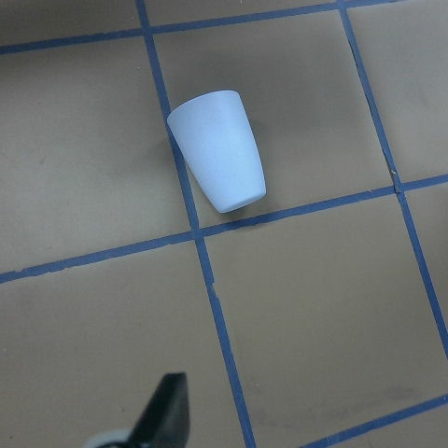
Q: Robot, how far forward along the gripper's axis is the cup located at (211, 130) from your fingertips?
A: That'd be 26.1 cm.
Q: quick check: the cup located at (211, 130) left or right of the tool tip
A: From what I can see, left.
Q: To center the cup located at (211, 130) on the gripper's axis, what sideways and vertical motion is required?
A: It's 8.3 cm to the left and 12.1 cm up in the gripper's frame.
